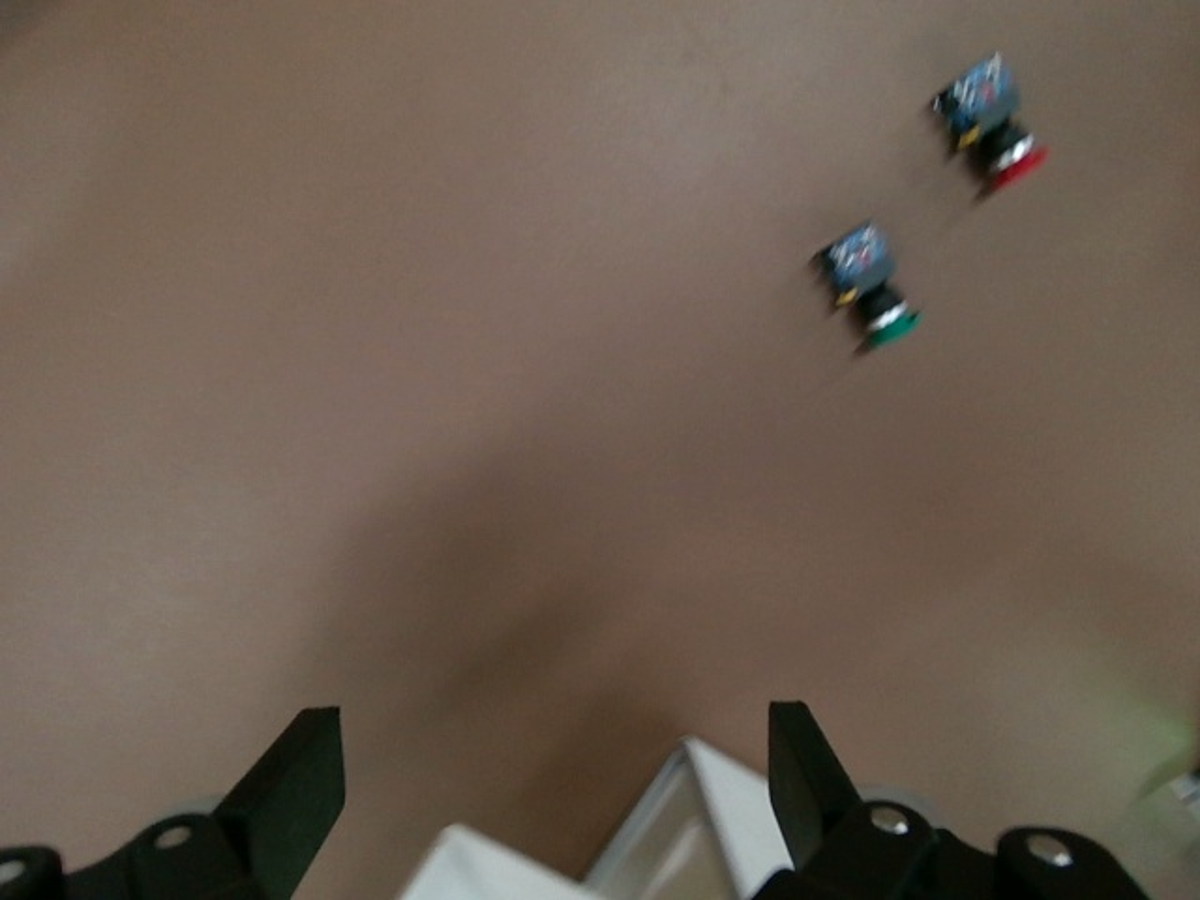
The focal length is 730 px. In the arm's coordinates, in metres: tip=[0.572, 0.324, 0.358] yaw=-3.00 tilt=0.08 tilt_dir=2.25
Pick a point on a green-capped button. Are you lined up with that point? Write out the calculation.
Green-capped button: pixel (867, 287)
Going straight down, the gripper lands at: (563, 444)
Offset right in the image ≈ 0.206 m
Offset up in the image ≈ 0.106 m
Image right, in the arm's axes = (cos(yaw), sin(yaw)) = (cos(-3.00), sin(-3.00)) = (-0.990, -0.141)
Image up, in the arm's axes = (-sin(yaw), cos(yaw)) = (0.141, -0.990)
Move = offset right · image right + offset up · image up = 0.206 · (-0.990, -0.141) + 0.106 · (0.141, -0.990) = (-0.189, -0.134) m
Goal = tip + move = (0.572, 0.324) + (-0.189, -0.134) = (0.383, 0.190) m
Length of the move = √((-0.189)² + (-0.134)²) = 0.232 m
Lined up (within 0.02 m)? 0.232 ≥ 0.02, so no
